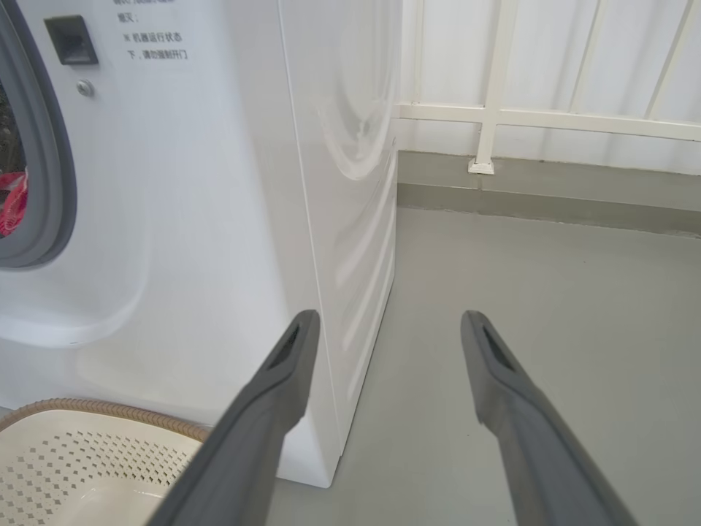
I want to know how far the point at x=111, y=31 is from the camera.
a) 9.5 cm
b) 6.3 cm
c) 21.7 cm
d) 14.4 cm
d
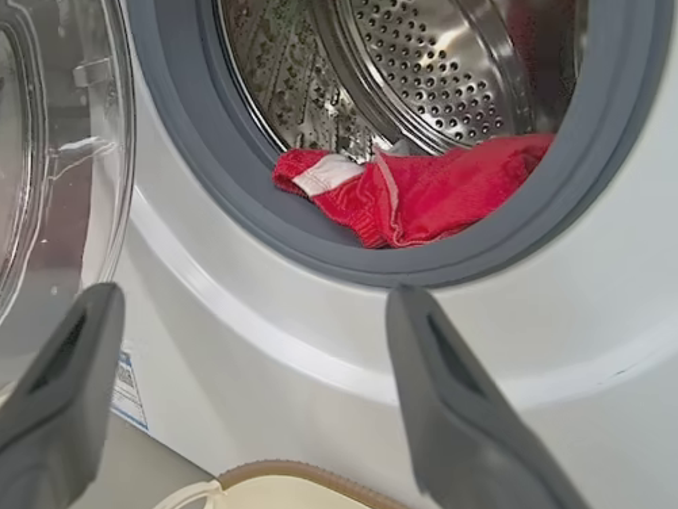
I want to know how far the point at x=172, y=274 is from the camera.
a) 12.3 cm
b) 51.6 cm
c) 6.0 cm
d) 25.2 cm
b
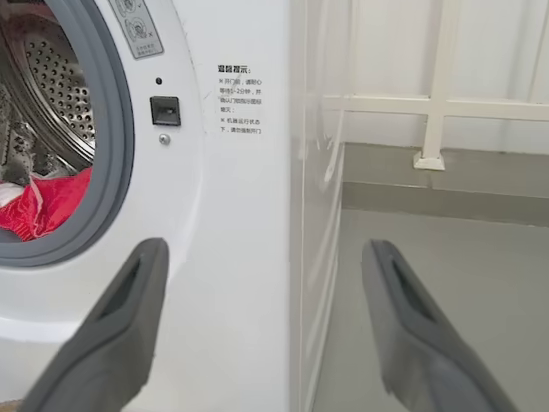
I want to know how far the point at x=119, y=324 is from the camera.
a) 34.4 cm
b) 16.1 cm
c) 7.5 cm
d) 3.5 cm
c
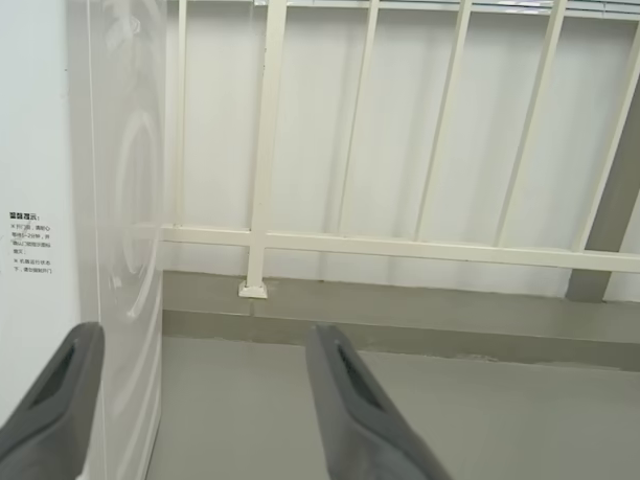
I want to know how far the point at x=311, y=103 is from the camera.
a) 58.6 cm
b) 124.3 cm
b
